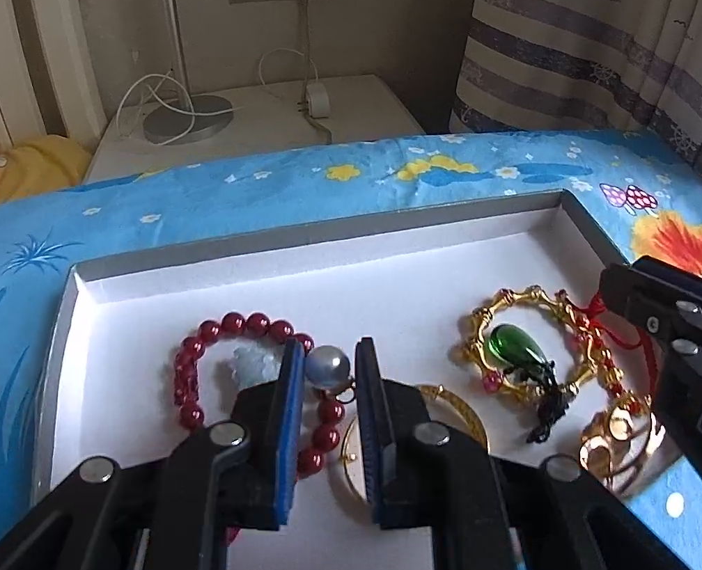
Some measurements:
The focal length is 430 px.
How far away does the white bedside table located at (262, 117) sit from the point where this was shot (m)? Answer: 0.627m
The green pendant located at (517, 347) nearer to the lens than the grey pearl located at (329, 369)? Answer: no
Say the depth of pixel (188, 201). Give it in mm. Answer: 259mm
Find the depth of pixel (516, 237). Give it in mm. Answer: 253mm
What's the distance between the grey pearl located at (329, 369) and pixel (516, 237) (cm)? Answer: 18.0cm
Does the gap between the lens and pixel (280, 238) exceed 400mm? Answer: no
